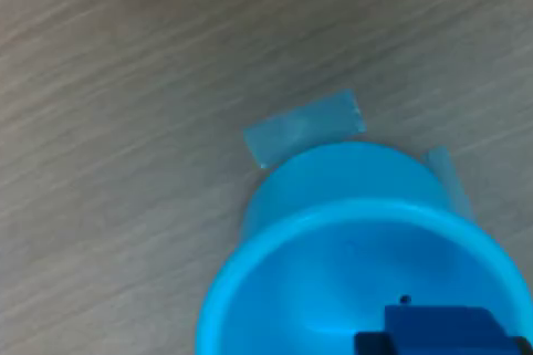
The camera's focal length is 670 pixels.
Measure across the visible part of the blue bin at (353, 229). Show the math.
Real span ≈ 8.1 cm
Edge pixels: (201, 310), (479, 230)
Apparent span = √((479 - 201)² + (310 - 230)²) = 289 px
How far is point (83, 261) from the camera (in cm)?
27.1
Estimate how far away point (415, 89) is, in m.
0.248
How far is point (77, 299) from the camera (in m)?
0.277
